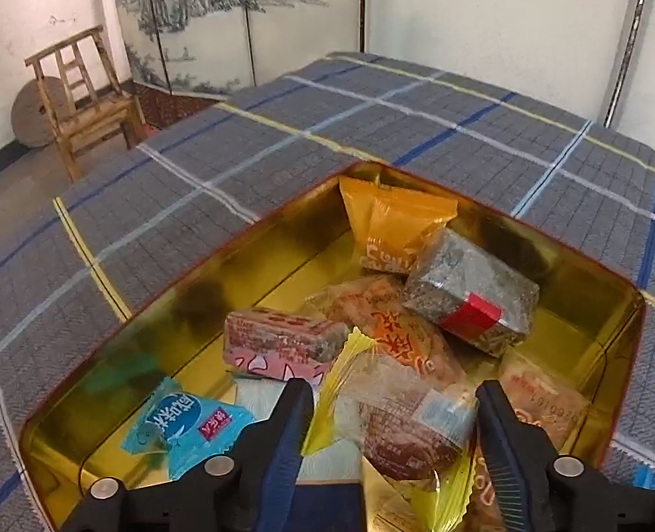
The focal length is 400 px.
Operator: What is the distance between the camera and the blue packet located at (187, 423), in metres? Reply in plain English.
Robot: From where the picture was taken, the blue packet located at (187, 423) is about 0.144 meters away.
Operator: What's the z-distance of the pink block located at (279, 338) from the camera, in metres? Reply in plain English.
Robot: Looking through the camera, the pink block located at (279, 338) is about 0.162 meters away.
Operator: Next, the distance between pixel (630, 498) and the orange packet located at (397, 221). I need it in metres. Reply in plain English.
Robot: In the real scene, pixel (630, 498) and the orange packet located at (397, 221) are separated by 0.170 meters, point to point.
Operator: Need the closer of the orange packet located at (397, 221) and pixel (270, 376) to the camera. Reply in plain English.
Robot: Of the orange packet located at (397, 221) and pixel (270, 376), the lower depth value goes to pixel (270, 376).
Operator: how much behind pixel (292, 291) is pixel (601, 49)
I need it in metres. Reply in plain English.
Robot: The range offset of pixel (601, 49) beyond pixel (292, 291) is 0.207 meters.
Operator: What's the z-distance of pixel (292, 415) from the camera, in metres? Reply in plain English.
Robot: Along the camera's viewing axis, pixel (292, 415) is 0.096 meters out.
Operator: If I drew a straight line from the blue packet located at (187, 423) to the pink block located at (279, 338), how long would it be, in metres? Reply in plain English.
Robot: The Euclidean distance from the blue packet located at (187, 423) to the pink block located at (279, 338) measures 0.052 meters.
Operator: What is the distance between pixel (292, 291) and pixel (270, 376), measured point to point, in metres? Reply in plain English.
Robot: As the crow flies, pixel (292, 291) to pixel (270, 376) is 0.066 meters.
